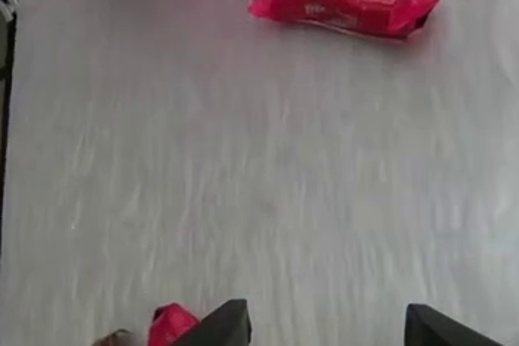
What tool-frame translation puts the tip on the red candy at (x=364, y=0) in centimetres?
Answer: right: 2, then up: 8, then forward: 13
